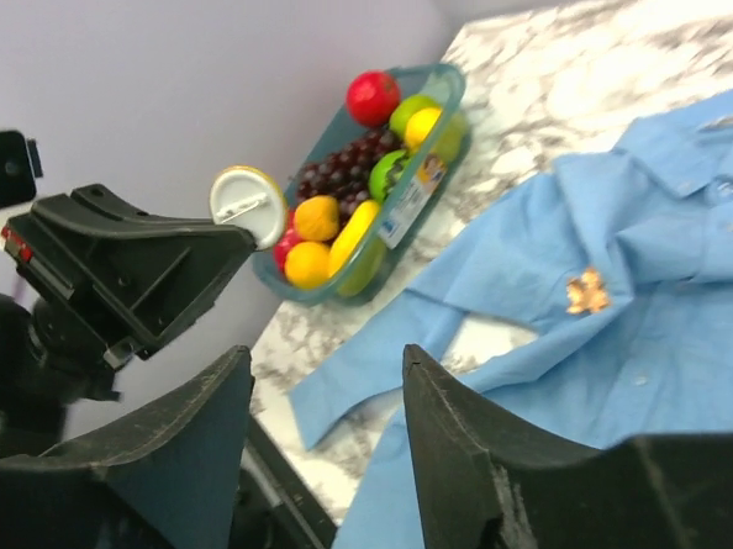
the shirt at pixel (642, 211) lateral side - right
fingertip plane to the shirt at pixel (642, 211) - 22cm
